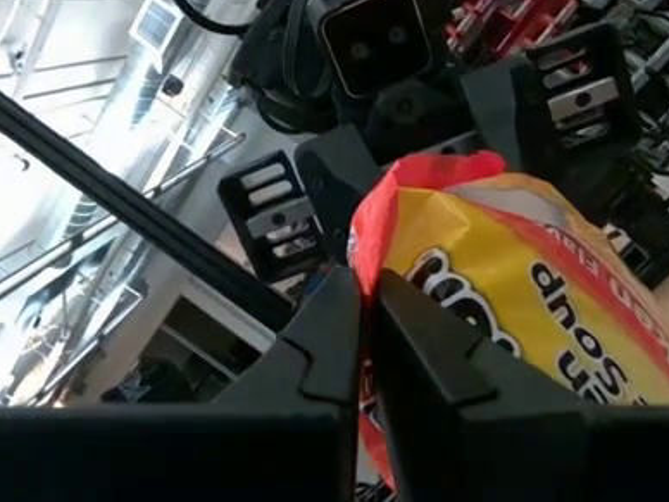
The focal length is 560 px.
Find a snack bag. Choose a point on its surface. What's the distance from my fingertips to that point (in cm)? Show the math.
Where the fingertips would meet: at (360, 290), depth ≈ 10.9 cm
Snack bag: at (469, 226), depth ≈ 11.1 cm
Ahead = object depth − fingertip depth = 11.1 − 10.9 = 0.2 cm
Right of the fingertips ≈ 2.2 cm
Down from the fingertips ≈ -1.2 cm
Distance = √(ahead² + right² + down²) = √(0.2² + 2.2² + (-1.2)²) = 2.5 cm
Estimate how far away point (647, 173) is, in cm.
59.8
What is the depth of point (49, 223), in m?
4.290
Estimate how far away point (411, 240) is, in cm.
11.2
